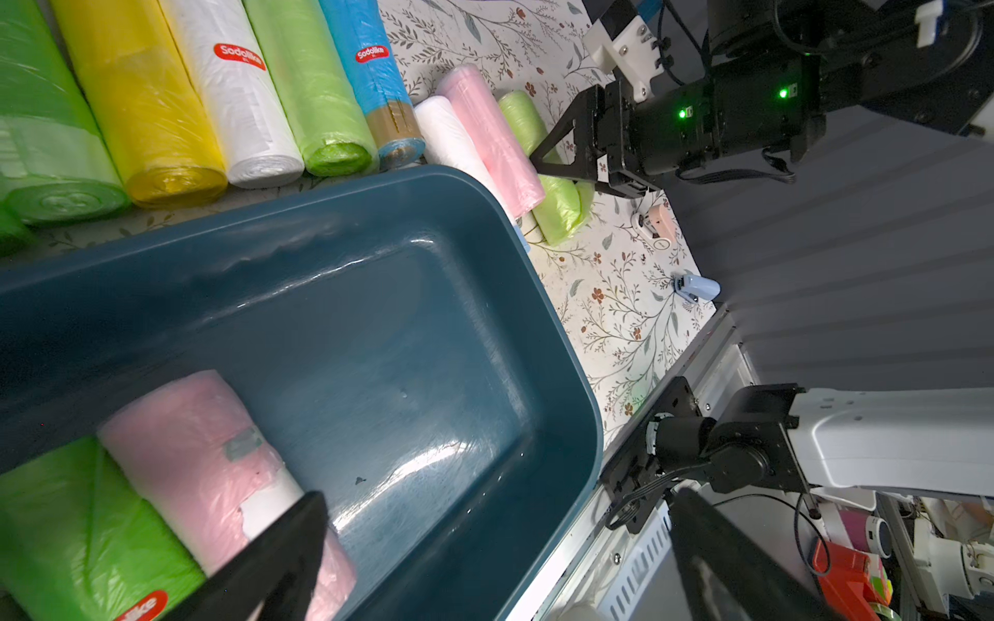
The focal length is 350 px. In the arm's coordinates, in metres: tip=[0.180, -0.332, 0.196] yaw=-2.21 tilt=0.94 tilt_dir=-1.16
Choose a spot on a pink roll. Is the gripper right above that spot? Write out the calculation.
Pink roll: pixel (464, 87)
Going straight down, the gripper lands at: (350, 458)
Gap right in the image ≈ 0.050 m
Gap up in the image ≈ 0.281 m
Image right, in the arm's axes = (cos(yaw), sin(yaw)) = (cos(-2.21), sin(-2.21)) = (-0.597, -0.803)
Image up, in the arm's axes = (-sin(yaw), cos(yaw)) = (0.803, -0.597)
Move = gap right * image right + gap up * image up = 0.050 * (-0.597, -0.803) + 0.281 * (0.803, -0.597) = (0.196, -0.208) m
New position = tip + move = (0.180, -0.332) + (0.196, -0.208) = (0.376, -0.540) m
Distance to move = sqrt(0.196^2 + (-0.208)^2) = 0.286 m
Lined up (within 0.02 m)? 0.286 >= 0.02, so no
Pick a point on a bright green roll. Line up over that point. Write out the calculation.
Bright green roll: pixel (560, 212)
Going straight down, the gripper lands at: (350, 458)
Gap right in the image ≈ 0.166 m
Gap up in the image ≈ 0.209 m
Image right, in the arm's axes = (cos(yaw), sin(yaw)) = (cos(-2.21), sin(-2.21)) = (-0.597, -0.803)
Image up, in the arm's axes = (-sin(yaw), cos(yaw)) = (0.803, -0.597)
Move = gap right * image right + gap up * image up = 0.166 * (-0.597, -0.803) + 0.209 * (0.803, -0.597) = (0.069, -0.258) m
New position = tip + move = (0.180, -0.332) + (0.069, -0.258) = (0.249, -0.590) m
Distance to move = sqrt(0.069^2 + (-0.258)^2) = 0.267 m
Lined up before the move (within 0.02 m)? 0.267 >= 0.02, so no
